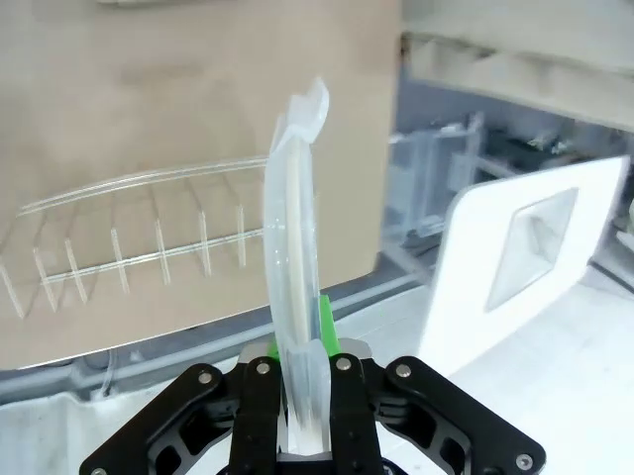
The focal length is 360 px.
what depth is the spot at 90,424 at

About 4.2 ft from the camera.

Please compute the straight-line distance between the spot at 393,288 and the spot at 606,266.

5.5 ft or so.

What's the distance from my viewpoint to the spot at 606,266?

It's roughly 6.7 ft from the lens.

